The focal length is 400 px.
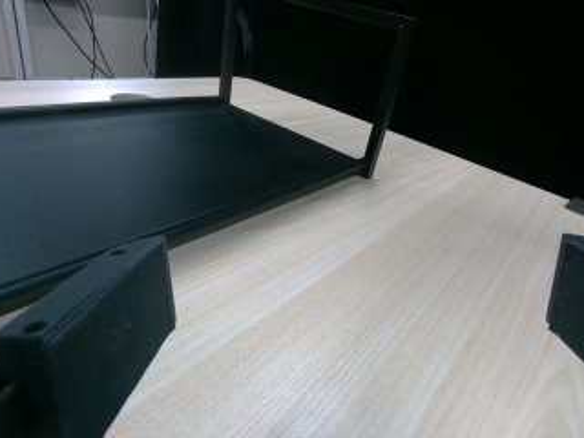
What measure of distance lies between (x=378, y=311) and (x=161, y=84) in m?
0.480

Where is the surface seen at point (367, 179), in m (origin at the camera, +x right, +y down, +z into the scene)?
(0.075, -0.039, 0.385)

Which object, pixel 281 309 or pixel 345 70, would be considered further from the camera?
pixel 345 70

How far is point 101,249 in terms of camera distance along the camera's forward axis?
21.9 cm

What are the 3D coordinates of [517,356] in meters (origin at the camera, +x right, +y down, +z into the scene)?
(0.123, 0.075, 0.204)

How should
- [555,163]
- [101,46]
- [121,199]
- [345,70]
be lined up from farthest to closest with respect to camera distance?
[101,46], [345,70], [555,163], [121,199]

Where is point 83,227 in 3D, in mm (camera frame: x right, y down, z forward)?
(-116, 5, 233)

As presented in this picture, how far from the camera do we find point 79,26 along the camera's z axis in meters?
1.492

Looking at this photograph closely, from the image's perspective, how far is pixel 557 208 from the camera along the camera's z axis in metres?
0.406

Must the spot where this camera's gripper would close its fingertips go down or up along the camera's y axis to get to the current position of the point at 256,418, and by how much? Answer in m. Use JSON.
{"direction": "down", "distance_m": 0.070}

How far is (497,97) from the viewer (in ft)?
3.062

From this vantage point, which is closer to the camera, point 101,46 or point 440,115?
point 440,115

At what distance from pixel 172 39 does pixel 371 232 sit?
4.633 feet

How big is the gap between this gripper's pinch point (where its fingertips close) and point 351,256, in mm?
158

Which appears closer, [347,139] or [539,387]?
[539,387]

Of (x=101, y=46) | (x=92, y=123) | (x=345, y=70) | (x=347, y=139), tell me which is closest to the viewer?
(x=92, y=123)

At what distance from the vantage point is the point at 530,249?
1.039 ft

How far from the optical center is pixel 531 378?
192mm

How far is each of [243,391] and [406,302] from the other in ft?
0.371

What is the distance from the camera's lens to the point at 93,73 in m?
1.596

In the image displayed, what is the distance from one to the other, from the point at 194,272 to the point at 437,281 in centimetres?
15.4

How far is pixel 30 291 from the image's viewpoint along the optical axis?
186 millimetres

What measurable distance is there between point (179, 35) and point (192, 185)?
133.2 cm

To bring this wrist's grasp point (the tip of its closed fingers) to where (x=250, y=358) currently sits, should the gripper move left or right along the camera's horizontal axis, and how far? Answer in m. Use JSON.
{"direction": "left", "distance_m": 0.038}

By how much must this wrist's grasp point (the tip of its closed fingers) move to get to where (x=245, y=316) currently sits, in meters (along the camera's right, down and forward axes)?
(-0.043, 0.042, 0.091)

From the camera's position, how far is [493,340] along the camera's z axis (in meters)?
0.213
